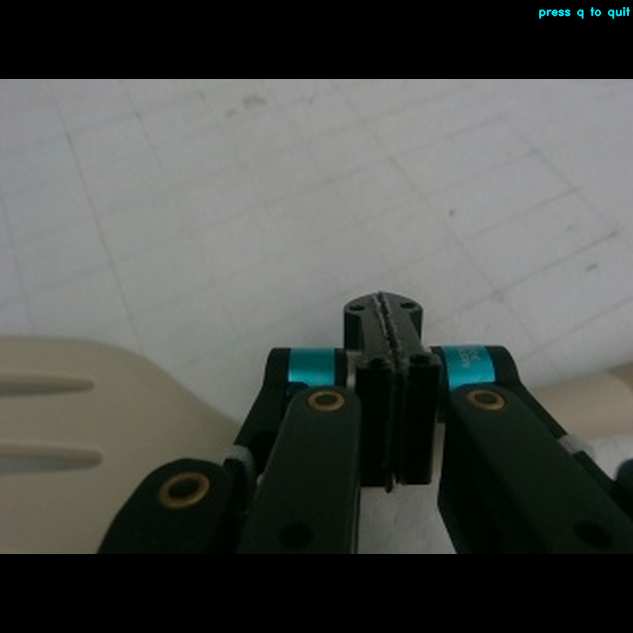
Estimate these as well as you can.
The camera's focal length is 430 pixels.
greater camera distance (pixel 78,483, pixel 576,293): pixel 576,293
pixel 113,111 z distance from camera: 15.5 cm
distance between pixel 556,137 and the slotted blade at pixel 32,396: 17.8 cm
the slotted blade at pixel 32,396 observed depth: 9.6 cm
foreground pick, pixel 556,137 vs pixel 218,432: pixel 218,432
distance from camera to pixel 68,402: 9.5 cm
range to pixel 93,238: 13.0 cm
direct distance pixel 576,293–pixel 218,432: 10.5 cm
